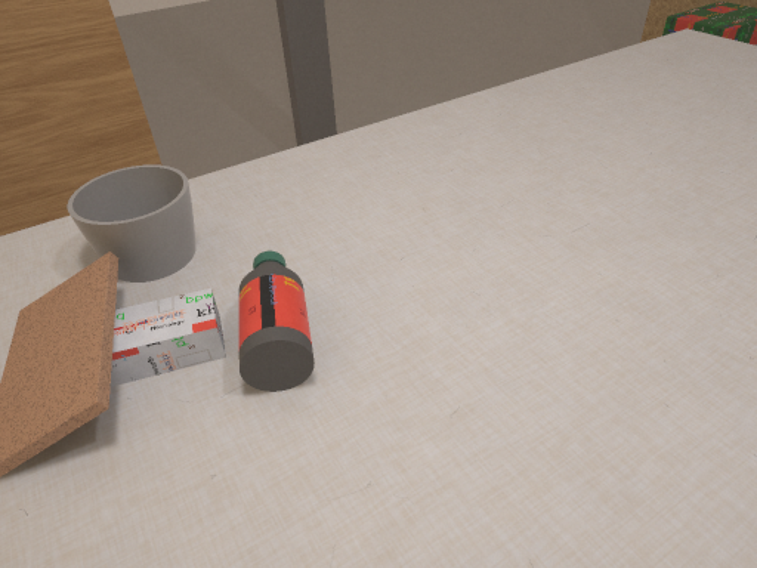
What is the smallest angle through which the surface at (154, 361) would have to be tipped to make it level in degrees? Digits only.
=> 90
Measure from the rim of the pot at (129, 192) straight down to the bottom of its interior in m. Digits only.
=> 0.07
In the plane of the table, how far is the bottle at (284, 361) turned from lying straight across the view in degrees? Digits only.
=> 79
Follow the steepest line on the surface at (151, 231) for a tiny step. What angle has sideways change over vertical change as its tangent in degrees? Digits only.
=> 7
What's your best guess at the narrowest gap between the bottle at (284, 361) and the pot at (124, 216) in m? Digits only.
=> 0.09
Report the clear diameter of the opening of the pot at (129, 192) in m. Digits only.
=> 0.10
